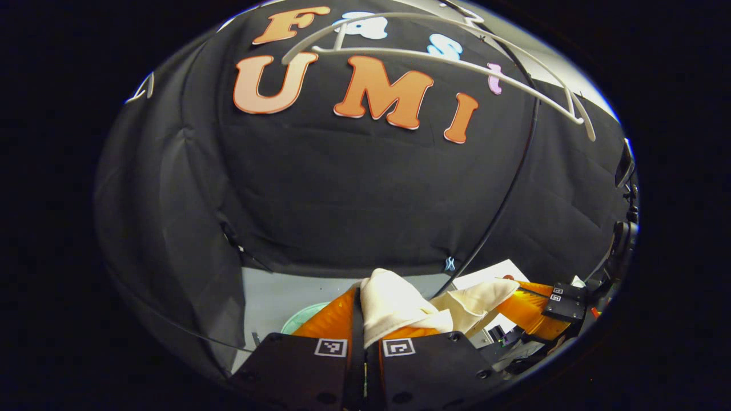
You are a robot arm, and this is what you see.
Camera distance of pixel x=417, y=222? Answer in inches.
36.5 inches
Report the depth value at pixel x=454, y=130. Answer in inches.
26.2 inches
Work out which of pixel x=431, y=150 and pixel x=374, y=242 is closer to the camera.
pixel x=431, y=150
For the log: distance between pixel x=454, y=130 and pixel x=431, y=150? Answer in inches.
6.3 inches
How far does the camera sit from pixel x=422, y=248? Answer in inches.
41.7 inches
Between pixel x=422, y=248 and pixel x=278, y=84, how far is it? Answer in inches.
47.1 inches
